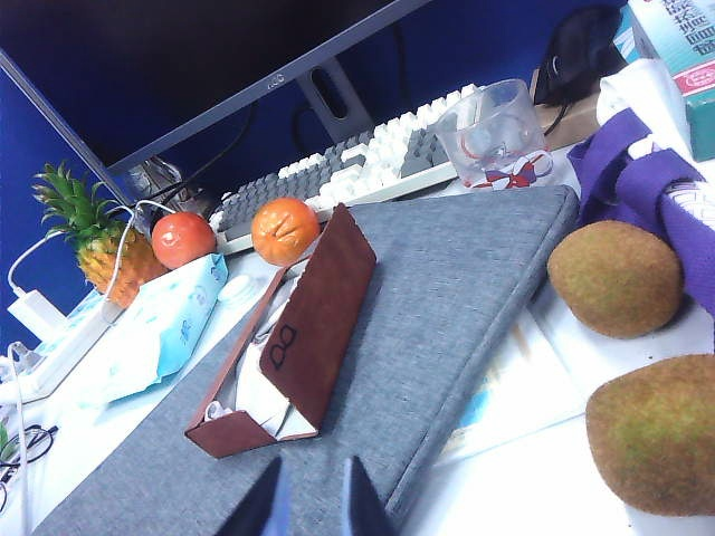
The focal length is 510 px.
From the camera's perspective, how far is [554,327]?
1.005ft

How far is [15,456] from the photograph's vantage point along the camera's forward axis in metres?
0.56

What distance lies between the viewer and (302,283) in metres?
0.31

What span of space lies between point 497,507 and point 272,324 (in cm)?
21.1

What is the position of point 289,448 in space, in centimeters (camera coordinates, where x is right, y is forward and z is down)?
(-4.4, 30.1, 10.8)

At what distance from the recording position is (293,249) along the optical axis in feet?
1.82

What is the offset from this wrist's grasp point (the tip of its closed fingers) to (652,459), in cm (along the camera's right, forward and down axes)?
(11.0, 8.2, 3.0)

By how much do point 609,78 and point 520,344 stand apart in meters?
0.21

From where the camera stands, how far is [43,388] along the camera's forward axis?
2.179ft

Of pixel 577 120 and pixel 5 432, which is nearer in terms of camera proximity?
pixel 577 120

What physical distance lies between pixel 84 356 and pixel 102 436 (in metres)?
0.26

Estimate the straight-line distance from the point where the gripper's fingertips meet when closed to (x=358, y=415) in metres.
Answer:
0.20

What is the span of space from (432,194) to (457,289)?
0.719 feet

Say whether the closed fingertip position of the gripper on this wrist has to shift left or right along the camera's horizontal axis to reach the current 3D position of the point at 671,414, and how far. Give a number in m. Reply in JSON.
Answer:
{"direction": "right", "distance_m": 0.117}

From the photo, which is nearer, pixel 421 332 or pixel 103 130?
pixel 421 332

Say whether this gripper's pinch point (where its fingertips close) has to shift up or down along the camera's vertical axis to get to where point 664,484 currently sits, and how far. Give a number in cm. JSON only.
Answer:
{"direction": "down", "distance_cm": 3.8}

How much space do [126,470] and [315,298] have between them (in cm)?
21.3

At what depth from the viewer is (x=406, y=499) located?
0.24 m

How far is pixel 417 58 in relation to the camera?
24.81 inches

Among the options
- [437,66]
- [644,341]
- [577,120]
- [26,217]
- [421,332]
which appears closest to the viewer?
[644,341]

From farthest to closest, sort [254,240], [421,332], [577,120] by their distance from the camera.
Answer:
[254,240], [577,120], [421,332]

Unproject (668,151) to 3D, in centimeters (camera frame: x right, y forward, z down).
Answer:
(16.5, 27.7, -6.2)

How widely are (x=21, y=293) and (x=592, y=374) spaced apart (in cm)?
80.5

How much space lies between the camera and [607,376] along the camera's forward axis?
0.26m

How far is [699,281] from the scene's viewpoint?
0.24m

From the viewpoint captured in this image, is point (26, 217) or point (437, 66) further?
point (26, 217)

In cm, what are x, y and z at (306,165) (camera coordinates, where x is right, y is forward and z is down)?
(-7.8, 69.6, -13.8)
